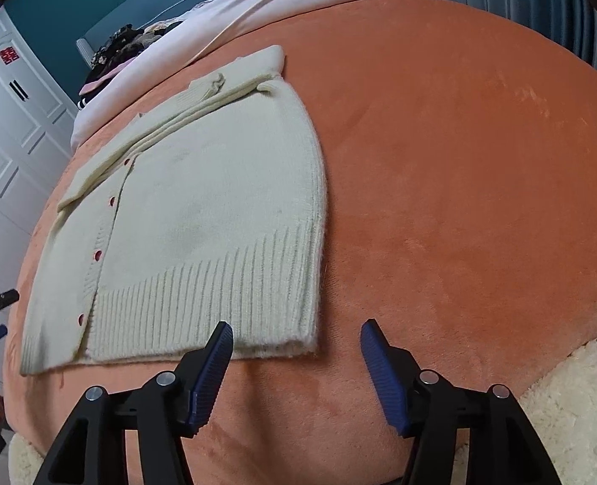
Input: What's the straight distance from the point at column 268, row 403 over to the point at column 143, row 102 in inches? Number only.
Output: 32.8
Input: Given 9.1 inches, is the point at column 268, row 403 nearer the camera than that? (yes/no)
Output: Yes.
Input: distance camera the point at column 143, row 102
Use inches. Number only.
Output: 23.6
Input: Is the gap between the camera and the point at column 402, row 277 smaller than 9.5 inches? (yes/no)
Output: Yes.
